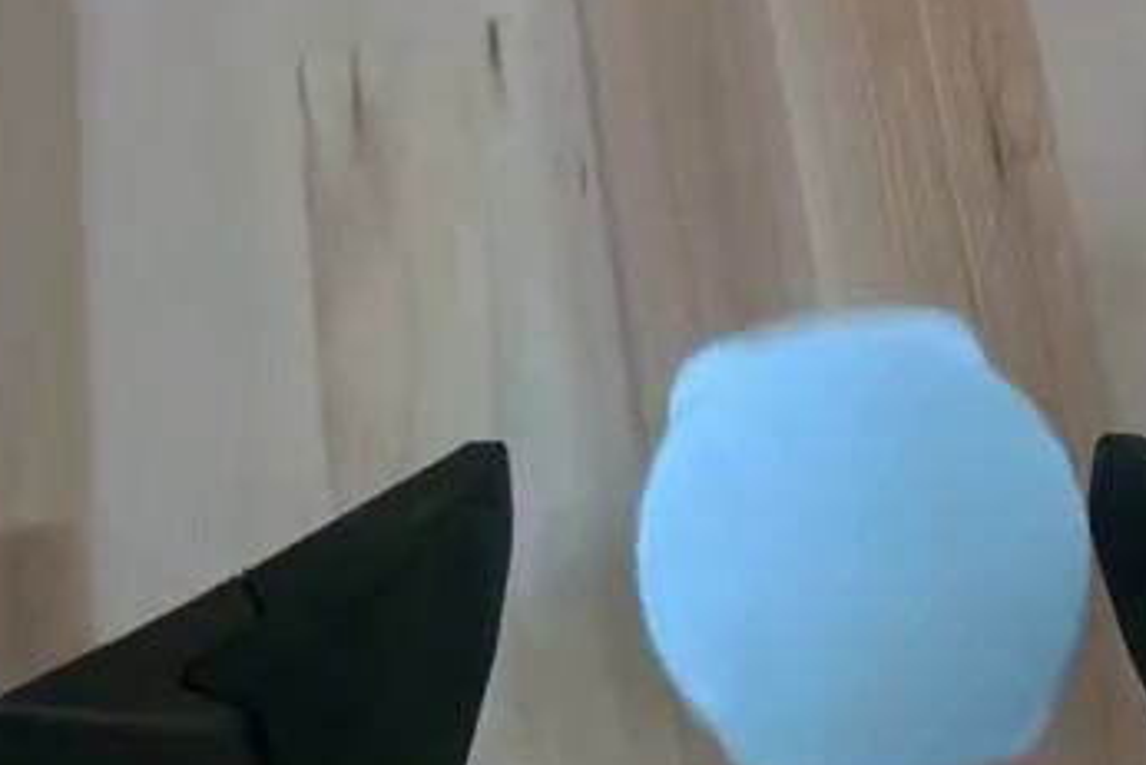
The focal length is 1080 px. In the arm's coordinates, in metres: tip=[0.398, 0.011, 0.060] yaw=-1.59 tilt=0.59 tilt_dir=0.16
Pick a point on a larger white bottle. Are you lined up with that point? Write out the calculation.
Larger white bottle: pixel (866, 544)
Going straight down, the gripper lands at: (801, 489)
Gap right in the image ≈ 0.006 m
Gap up in the image ≈ -0.006 m
Image right, in the arm's axes = (cos(yaw), sin(yaw)) = (cos(-1.59), sin(-1.59)) = (-0.019, -1.000)
Image up, in the arm's axes = (-sin(yaw), cos(yaw)) = (1.000, -0.019)
Move = gap right × image right + gap up × image up = 0.006 × (-0.019, -1.000) + (-0.006) × (1.000, -0.019) = (-0.006, -0.006) m
New position = tip + move = (0.398, 0.011) + (-0.006, -0.006) = (0.392, 0.005) m
Distance to move = √((-0.006)² + (-0.006)²) = 0.008 m
Lined up (within 0.02 m)? 0.008 < 0.02, so yes
